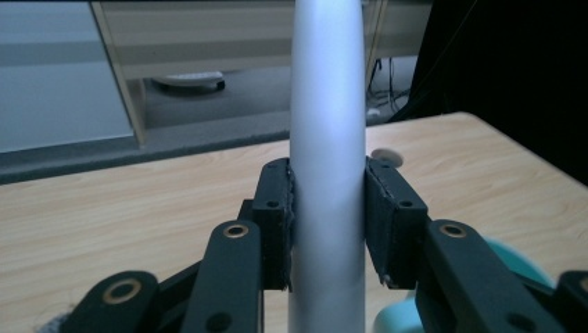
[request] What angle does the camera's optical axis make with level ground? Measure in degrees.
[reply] about 38°
